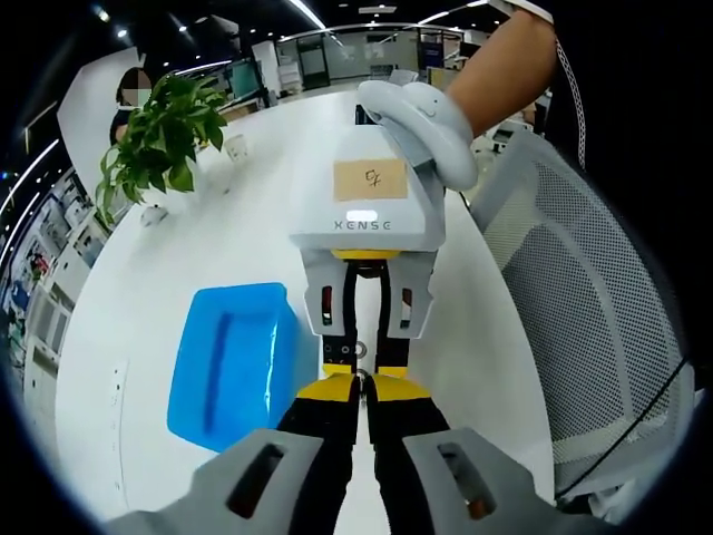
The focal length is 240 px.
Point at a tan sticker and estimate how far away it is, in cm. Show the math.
Pixel: (362, 178)
Opposite edges: (334, 181), (407, 177)
Size in pixels = √((407 - 334)² + (181 - 177)²) = 73 px
Real size ≈ 2.5 cm
Depth = focal length · real size / size in pixels = 240 · 2.5 / 73 = 8.2 cm
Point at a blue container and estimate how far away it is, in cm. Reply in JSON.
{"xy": [243, 365], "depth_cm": 21.9}
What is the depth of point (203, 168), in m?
0.644
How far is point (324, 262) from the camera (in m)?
0.145
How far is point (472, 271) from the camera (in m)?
0.266
